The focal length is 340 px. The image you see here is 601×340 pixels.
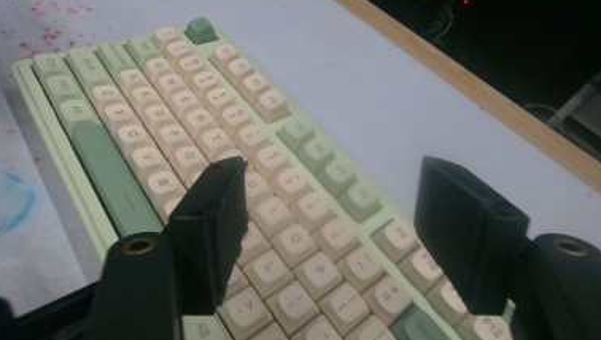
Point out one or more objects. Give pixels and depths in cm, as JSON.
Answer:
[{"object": "keyboard", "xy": [272, 215], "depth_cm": 17.1}]

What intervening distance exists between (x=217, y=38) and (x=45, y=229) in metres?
0.169

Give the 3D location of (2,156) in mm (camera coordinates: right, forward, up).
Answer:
(-168, 192, 8)

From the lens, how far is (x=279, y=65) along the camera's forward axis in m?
0.312

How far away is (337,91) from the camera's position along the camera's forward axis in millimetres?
309

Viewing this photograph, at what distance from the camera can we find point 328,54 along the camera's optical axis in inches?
13.57

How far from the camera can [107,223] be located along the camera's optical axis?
0.159 meters

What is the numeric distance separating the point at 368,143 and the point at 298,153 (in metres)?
0.089

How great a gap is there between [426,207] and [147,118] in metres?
0.164

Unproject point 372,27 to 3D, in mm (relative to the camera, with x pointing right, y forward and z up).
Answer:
(86, 408, 169)

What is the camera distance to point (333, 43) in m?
0.361

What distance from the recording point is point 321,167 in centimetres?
19.7

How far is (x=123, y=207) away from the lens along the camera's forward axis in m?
0.159

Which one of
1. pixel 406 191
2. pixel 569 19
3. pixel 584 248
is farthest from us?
pixel 569 19

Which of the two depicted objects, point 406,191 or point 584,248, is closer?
point 584,248

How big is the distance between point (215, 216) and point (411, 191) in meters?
0.204

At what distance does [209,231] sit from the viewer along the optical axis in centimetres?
7.0

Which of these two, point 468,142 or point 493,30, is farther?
point 493,30
